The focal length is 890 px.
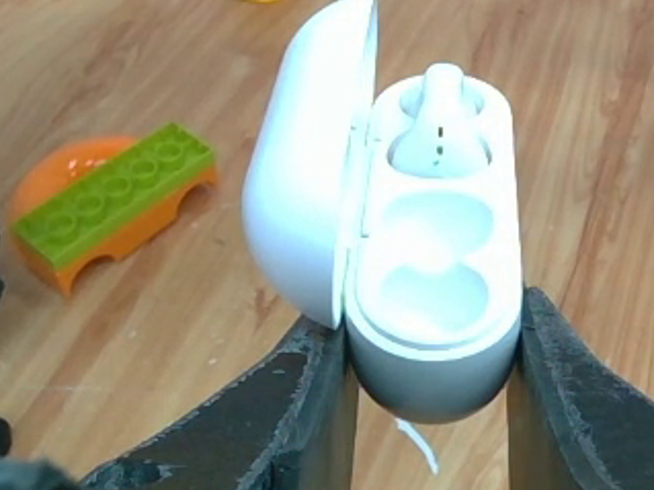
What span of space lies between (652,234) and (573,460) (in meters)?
0.411

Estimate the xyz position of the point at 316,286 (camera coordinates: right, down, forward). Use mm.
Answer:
(-1, 5, 111)

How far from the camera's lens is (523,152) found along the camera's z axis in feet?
1.634

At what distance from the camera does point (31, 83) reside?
53.7 cm

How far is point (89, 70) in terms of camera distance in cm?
54.4

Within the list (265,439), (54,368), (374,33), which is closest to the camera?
(265,439)

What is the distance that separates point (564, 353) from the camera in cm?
10.9

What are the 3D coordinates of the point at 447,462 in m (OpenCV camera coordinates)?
(0.053, 0.093, 0.382)

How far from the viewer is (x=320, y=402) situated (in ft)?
0.319

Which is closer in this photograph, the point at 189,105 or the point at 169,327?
the point at 169,327

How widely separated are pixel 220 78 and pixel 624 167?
24.4 centimetres

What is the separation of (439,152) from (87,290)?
13.30 inches

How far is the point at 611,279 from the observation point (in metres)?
0.442

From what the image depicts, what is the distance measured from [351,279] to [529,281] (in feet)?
1.108

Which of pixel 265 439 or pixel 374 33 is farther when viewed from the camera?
pixel 374 33

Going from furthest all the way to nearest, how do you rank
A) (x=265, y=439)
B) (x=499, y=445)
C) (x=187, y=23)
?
(x=187, y=23) > (x=499, y=445) > (x=265, y=439)

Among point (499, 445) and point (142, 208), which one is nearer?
point (499, 445)

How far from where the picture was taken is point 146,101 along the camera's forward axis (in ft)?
1.727

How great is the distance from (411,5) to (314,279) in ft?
1.670

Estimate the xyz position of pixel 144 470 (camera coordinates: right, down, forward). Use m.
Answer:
(-0.015, 0.019, 0.078)

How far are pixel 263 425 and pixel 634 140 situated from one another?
1.515 ft

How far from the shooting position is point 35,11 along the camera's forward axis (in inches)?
22.86

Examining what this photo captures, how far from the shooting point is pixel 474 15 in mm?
579
